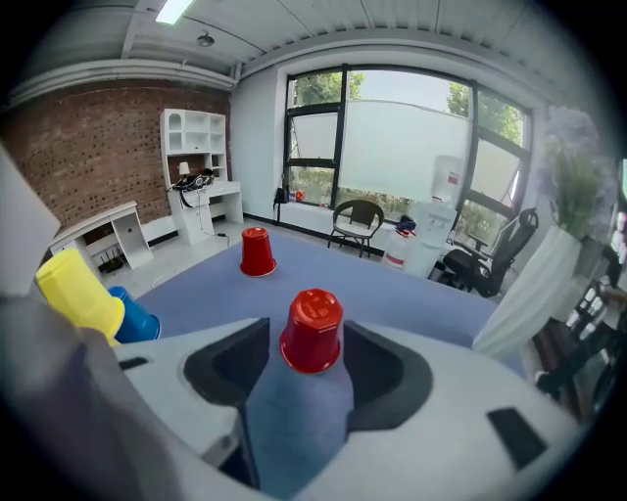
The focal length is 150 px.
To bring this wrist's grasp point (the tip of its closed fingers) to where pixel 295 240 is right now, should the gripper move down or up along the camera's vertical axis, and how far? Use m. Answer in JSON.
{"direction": "up", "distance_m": 0.080}

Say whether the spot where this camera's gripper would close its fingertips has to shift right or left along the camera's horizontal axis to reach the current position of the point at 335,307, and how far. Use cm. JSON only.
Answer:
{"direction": "right", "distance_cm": 3.6}

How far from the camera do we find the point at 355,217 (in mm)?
1687

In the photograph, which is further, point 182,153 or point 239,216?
point 239,216

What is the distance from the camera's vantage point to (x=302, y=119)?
6.164 ft

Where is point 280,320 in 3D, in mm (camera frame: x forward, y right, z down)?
(196, -33, 101)

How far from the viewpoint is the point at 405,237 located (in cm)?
128.4

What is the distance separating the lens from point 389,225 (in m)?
1.84

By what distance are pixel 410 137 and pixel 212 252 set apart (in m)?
2.90

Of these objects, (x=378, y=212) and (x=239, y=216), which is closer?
(x=378, y=212)

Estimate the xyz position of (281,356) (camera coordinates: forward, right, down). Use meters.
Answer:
(0.152, -0.027, 0.127)

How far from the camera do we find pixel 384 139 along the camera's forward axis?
1.50 meters

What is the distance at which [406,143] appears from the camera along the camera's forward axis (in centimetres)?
140.0

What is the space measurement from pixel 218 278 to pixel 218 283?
0.01 metres

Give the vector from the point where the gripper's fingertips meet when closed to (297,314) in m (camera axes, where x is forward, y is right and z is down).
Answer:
(0.017, 0.001, 0.004)

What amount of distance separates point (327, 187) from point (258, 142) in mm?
1358

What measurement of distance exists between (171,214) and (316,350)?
2768 mm

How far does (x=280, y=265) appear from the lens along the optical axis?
0.31m

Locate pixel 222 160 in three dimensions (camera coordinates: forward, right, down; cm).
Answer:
(214.6, -140.7, -154.2)

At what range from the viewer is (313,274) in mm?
290

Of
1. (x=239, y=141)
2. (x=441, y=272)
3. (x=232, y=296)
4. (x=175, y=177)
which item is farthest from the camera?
(x=239, y=141)

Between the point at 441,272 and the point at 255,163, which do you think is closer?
the point at 441,272

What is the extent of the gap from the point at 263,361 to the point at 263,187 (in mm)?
2624

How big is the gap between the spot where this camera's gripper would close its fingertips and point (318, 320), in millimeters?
23

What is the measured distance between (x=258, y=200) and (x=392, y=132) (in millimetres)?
2312

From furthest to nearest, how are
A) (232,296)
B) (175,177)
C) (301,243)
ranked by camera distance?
(175,177) → (301,243) → (232,296)

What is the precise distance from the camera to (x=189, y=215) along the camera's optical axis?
1.63 m
